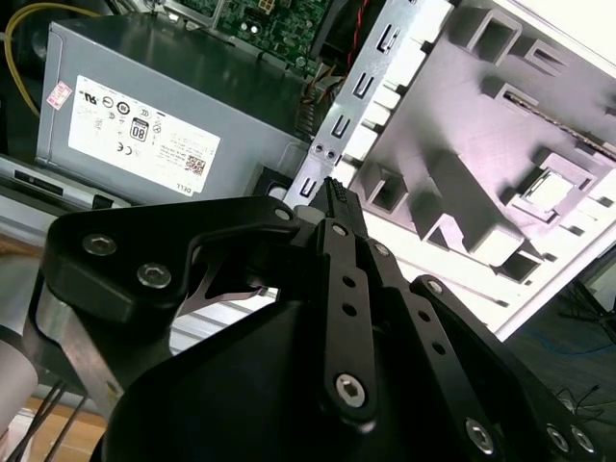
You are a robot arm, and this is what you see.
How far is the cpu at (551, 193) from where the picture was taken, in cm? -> 37.0cm
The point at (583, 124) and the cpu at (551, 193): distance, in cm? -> 6.8cm
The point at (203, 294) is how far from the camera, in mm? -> 108mm
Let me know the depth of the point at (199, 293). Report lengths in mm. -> 105mm
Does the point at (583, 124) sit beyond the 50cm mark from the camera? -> no
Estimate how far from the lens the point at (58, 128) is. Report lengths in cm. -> 20.7cm
